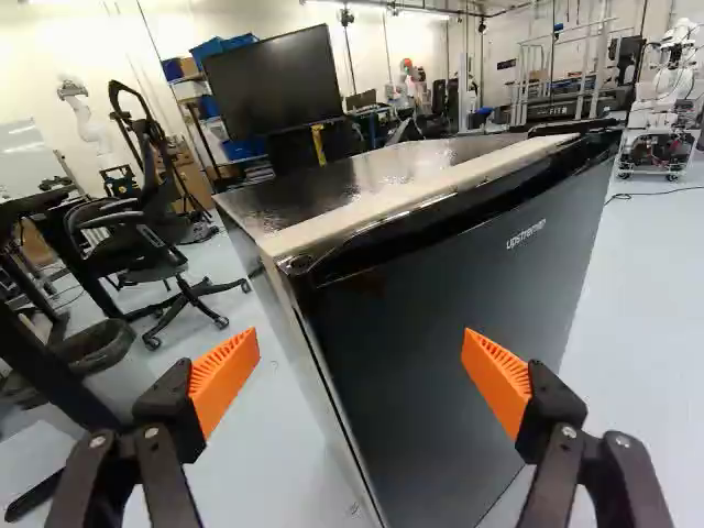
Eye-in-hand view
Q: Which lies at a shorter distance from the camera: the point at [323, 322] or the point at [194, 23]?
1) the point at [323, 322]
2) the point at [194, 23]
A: 1)
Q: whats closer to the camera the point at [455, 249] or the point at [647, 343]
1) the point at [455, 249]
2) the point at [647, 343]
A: 1)
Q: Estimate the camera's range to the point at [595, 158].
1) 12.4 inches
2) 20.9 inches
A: 1)
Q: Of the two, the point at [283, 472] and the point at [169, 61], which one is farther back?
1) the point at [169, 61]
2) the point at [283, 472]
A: 1)
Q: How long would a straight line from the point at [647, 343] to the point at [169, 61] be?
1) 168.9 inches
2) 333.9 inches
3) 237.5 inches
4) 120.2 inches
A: 1)
